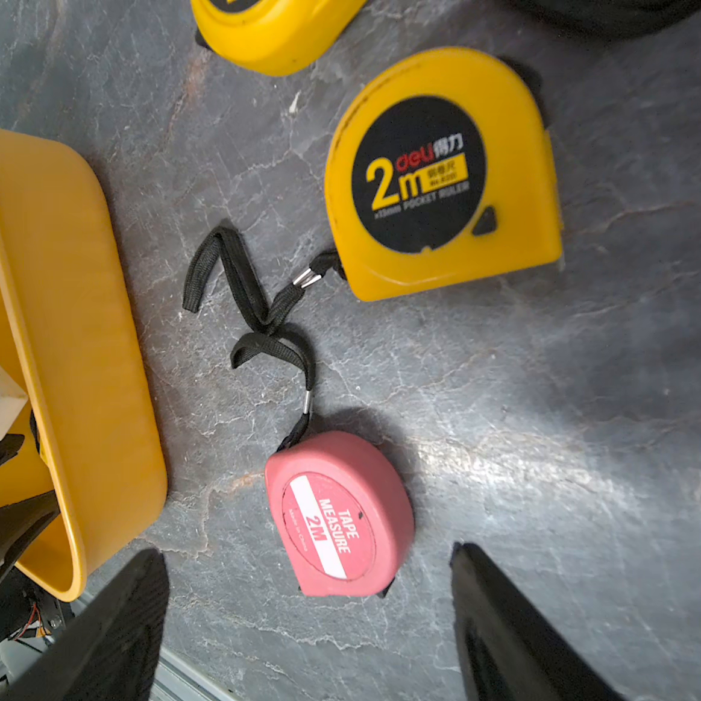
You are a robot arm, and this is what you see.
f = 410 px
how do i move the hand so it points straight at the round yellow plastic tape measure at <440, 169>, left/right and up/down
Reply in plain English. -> Needs 0.033 meters to the right and 0.080 meters up to point at the round yellow plastic tape measure at <440, 169>.
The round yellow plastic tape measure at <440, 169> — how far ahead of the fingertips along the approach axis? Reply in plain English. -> 0.046 meters along the approach axis.
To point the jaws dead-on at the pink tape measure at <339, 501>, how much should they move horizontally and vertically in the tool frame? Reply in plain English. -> To center the pink tape measure at <339, 501> on the tool axis, the gripper moves 0.012 meters to the right and 0.028 meters down.
